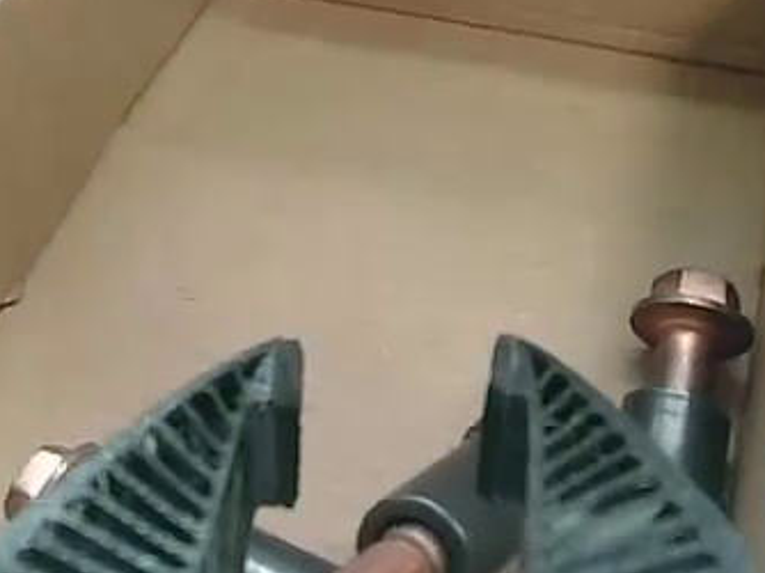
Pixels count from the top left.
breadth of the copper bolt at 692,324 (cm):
1.6
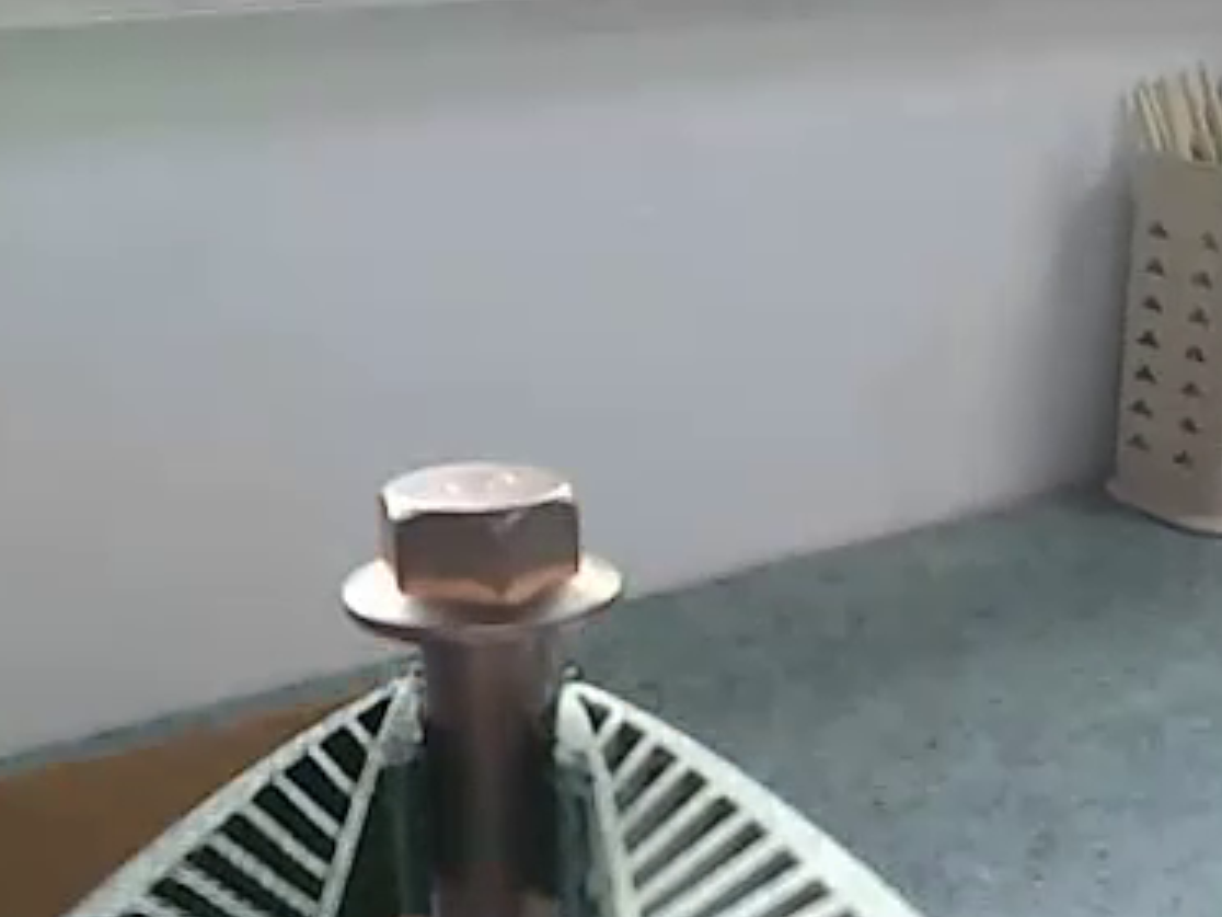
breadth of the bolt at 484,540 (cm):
1.6
